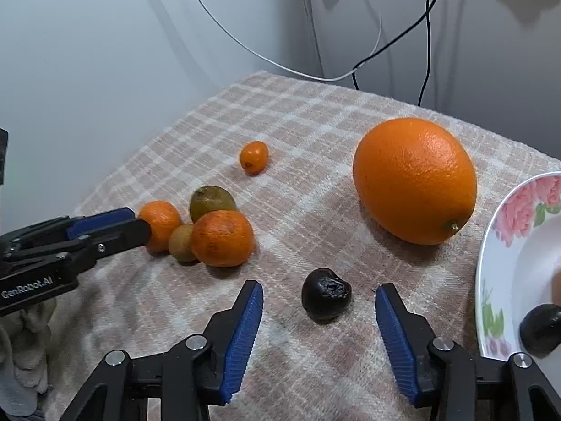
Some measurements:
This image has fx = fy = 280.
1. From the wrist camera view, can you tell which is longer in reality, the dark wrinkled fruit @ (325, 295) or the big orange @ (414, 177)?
The big orange.
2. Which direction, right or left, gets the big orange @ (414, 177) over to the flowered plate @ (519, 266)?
Right.
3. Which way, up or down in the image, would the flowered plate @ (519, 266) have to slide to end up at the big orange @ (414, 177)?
Up.
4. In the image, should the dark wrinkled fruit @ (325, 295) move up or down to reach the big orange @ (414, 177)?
Up.
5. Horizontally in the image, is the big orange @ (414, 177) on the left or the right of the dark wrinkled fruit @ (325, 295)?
Right.
